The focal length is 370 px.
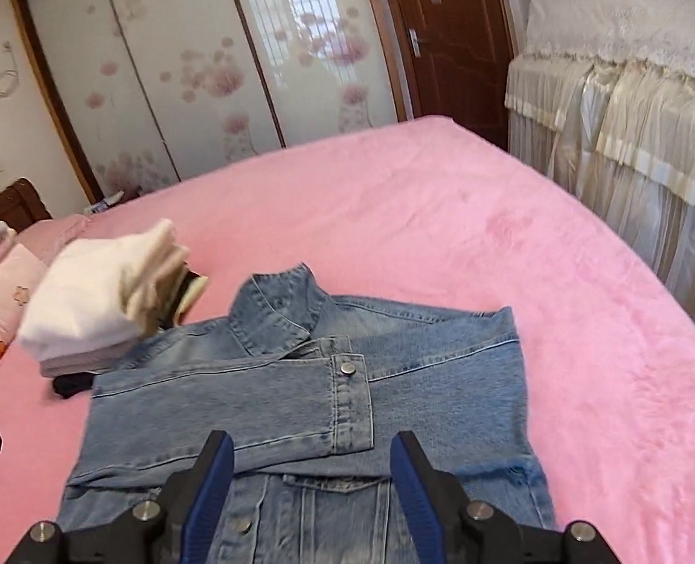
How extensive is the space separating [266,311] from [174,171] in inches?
78.63

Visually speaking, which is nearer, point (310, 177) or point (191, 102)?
point (310, 177)

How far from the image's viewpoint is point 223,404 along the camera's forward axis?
1.325 feet

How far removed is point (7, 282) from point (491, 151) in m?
1.460

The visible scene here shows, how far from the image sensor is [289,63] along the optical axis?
71.36 inches

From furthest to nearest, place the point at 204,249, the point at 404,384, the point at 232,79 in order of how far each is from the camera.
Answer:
the point at 232,79, the point at 204,249, the point at 404,384

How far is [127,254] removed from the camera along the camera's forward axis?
54.2 centimetres

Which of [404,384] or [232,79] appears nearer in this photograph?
[404,384]

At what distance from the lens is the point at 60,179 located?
177.3cm

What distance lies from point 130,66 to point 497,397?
2.441 metres

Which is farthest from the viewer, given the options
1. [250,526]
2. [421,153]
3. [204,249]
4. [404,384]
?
[421,153]

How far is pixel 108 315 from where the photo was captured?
17.88 inches

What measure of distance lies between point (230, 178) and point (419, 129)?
733 mm

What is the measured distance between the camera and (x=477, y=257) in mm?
561

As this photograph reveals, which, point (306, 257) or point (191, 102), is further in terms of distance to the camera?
point (191, 102)

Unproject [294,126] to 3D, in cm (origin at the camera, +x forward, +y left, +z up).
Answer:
(203.1, 28.6, 92.7)

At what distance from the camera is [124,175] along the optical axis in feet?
6.825

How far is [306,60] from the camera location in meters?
1.816

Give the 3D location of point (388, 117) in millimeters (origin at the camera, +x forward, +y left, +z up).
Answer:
(2033, -256, 982)

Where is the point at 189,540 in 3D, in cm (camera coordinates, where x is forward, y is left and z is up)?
(5.8, 3.3, -5.4)

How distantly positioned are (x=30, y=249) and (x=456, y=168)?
1586 millimetres

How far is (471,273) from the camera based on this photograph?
20.86 inches

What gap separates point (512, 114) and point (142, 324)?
6.331 ft
